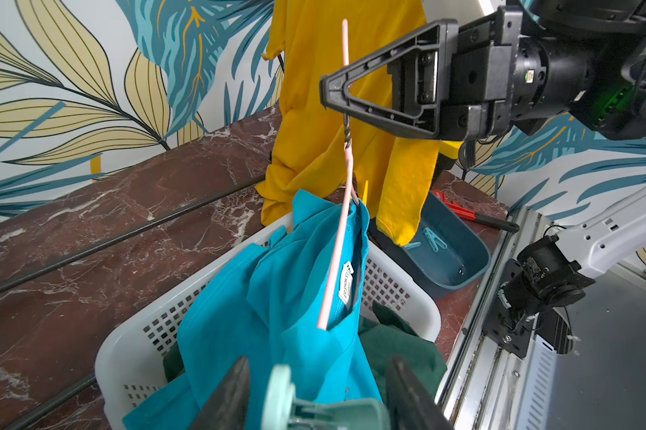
[INFO] tool tip to the white basket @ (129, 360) along axis: 0.141 m.
[INFO] hand lateral shift for the white basket: Left: 0.210 m.
